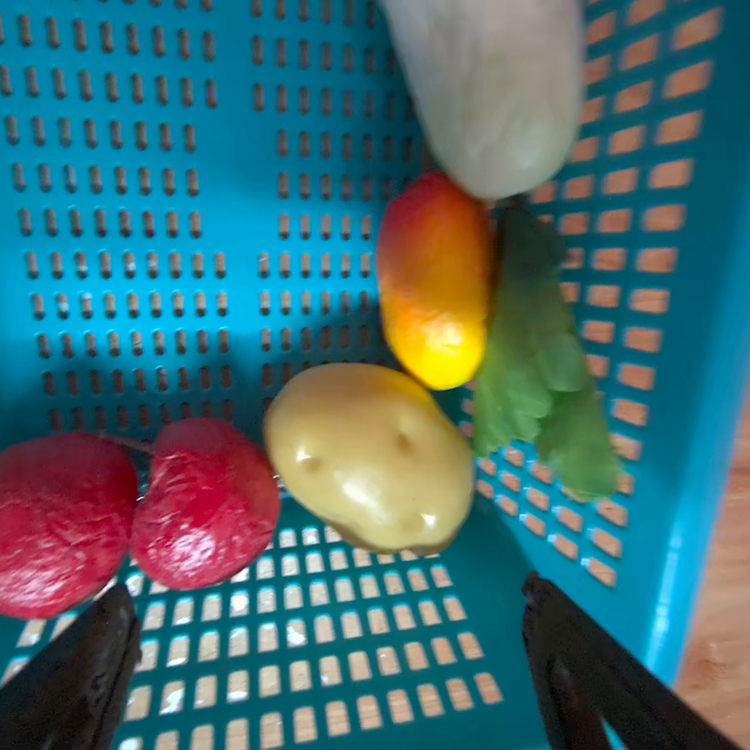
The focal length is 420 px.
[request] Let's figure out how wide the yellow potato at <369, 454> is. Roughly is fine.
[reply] 9 cm.
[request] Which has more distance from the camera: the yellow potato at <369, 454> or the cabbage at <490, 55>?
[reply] The yellow potato.
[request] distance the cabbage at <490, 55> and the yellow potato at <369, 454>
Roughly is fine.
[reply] 12 cm.
